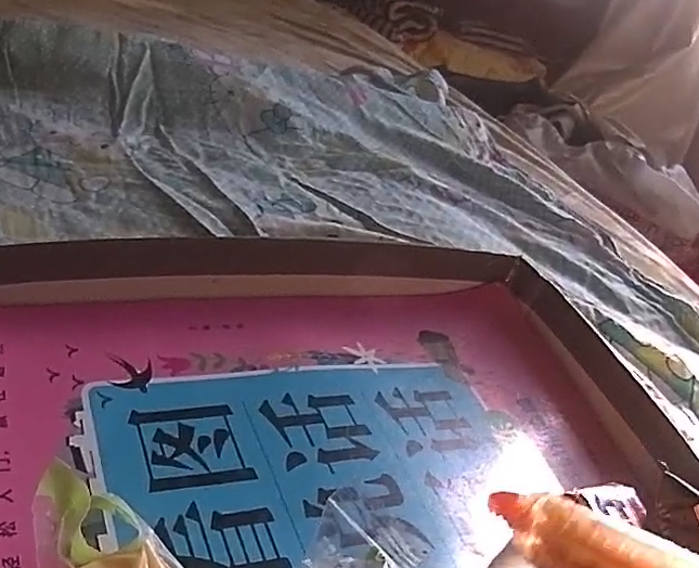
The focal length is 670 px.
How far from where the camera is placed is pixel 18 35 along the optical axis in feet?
1.604

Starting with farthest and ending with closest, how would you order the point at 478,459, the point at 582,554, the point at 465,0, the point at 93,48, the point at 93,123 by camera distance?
the point at 465,0
the point at 93,48
the point at 93,123
the point at 478,459
the point at 582,554

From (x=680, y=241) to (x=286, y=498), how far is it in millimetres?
1413

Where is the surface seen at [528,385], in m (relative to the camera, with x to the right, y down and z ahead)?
(0.086, 0.045, 0.312)

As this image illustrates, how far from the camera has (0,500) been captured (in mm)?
177

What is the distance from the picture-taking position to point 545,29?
68.37 inches

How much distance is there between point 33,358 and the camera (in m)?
0.232

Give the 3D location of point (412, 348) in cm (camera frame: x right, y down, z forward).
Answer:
(2.9, 2.9, 30.9)

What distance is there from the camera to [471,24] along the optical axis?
1.684 metres

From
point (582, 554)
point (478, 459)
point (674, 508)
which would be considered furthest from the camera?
point (478, 459)

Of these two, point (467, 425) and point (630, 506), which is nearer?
point (630, 506)

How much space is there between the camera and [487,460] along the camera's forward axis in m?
0.260

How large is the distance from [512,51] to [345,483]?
5.606ft

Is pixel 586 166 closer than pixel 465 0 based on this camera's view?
Yes

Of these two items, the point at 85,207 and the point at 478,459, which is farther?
the point at 85,207

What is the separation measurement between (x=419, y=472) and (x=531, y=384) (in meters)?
0.097

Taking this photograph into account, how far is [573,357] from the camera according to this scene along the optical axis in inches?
12.87

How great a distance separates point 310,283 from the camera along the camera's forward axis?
1.039 feet

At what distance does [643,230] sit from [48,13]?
3.954 ft

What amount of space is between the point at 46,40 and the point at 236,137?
0.604 feet

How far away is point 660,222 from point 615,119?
42.9 centimetres

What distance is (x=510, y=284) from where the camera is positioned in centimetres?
36.3

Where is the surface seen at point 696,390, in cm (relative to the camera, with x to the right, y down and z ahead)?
(20.9, 5.1, 36.0)
